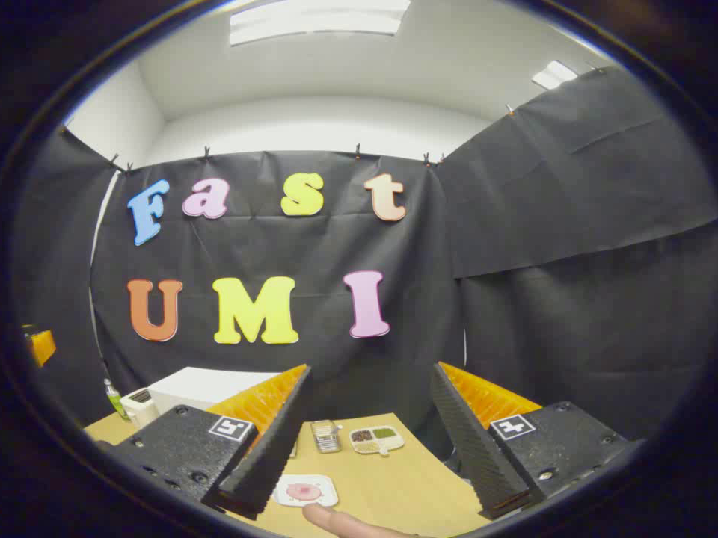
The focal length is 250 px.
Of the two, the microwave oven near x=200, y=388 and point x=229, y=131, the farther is point x=229, y=131.
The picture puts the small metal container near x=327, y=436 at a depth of 54 cm.
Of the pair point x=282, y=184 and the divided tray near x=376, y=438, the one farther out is point x=282, y=184.
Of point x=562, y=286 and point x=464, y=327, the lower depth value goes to point x=562, y=286.
